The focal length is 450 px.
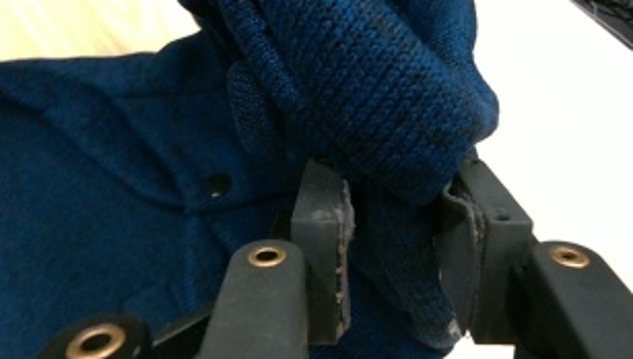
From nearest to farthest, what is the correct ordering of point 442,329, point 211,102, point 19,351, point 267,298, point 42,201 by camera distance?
point 267,298, point 442,329, point 19,351, point 42,201, point 211,102

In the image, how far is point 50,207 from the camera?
0.192m

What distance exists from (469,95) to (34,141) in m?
0.195

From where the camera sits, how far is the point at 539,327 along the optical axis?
0.216 feet

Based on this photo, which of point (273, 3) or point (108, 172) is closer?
point (273, 3)

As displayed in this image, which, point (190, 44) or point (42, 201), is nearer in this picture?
point (42, 201)

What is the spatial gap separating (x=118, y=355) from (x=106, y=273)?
5.44 inches

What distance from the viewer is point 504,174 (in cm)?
25.9

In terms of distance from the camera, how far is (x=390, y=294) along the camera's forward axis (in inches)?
5.07

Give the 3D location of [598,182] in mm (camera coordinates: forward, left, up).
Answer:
(271, -180, -2)

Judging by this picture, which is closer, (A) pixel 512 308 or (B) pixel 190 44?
(A) pixel 512 308

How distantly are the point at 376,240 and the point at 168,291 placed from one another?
0.344 feet

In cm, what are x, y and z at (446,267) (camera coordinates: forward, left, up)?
(9.2, -2.7, -1.8)

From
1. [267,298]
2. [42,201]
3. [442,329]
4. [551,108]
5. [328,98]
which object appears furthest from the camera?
[551,108]

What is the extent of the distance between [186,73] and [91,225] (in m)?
0.085

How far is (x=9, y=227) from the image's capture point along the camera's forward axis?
18.7 cm

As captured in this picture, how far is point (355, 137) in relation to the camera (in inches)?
3.34

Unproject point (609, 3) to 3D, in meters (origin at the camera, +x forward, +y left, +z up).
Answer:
(1.722, -1.213, 0.730)

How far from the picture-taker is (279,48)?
0.299 ft

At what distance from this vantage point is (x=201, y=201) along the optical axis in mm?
192

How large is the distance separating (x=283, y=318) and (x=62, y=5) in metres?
0.272

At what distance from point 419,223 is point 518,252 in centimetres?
2.6

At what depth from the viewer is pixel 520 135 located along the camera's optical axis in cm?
27.8
